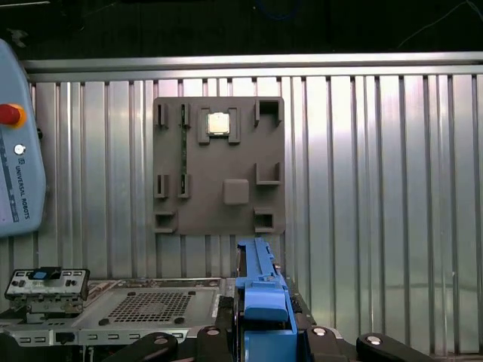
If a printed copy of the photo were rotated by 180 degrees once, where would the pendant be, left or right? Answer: Right.
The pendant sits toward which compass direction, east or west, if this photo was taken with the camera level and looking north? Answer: West.
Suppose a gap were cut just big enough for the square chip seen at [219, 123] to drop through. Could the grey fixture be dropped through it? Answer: No.
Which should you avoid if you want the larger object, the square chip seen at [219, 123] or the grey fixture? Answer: The square chip.
